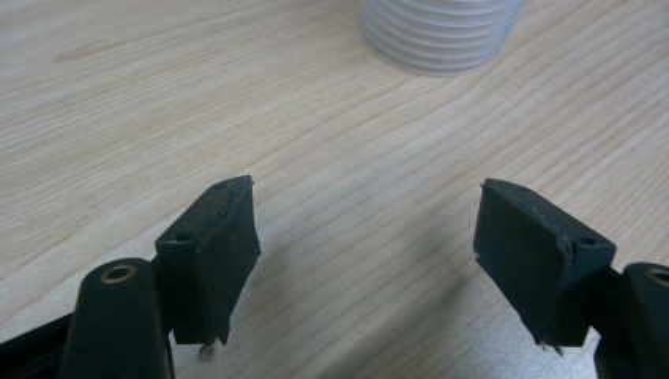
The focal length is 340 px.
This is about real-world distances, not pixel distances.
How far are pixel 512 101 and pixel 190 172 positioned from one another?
0.13 m

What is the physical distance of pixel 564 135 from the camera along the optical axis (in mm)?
137

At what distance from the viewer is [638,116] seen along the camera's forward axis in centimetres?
14.3

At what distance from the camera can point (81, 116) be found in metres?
0.14

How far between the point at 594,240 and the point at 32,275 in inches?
5.95

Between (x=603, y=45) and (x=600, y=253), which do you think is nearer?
(x=600, y=253)

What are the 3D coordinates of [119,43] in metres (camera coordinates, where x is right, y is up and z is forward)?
(-0.103, 0.070, 0.163)

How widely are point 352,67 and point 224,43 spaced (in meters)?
0.06

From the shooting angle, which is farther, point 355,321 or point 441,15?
point 441,15

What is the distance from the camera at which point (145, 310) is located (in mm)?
53

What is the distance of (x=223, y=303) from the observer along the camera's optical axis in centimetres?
7.4

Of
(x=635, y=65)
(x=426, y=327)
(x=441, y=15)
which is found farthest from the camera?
(x=635, y=65)

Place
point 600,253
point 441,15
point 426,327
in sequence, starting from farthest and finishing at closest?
1. point 441,15
2. point 426,327
3. point 600,253

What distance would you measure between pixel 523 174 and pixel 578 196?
0.02 meters

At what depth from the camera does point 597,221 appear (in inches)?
4.65

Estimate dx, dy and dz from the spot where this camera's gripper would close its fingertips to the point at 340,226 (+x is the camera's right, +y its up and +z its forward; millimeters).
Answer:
(-8, -5, 3)

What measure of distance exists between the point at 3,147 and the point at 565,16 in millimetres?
262

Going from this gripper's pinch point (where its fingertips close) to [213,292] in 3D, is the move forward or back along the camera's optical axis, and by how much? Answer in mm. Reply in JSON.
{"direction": "back", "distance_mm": 44}

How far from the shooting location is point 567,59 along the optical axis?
0.525 ft

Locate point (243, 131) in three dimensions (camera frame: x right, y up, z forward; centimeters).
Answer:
(-3.6, 2.3, 13.6)

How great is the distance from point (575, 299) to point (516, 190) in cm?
2.7

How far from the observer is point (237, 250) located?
81mm

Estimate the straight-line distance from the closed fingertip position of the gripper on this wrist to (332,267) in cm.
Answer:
2.1

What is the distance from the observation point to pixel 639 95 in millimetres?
149

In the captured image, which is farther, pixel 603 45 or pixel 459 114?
pixel 603 45

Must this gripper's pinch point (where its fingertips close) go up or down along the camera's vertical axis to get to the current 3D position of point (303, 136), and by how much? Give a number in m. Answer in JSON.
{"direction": "up", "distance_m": 0.028}

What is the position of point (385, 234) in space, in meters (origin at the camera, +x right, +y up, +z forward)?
(0.017, -0.015, 0.115)
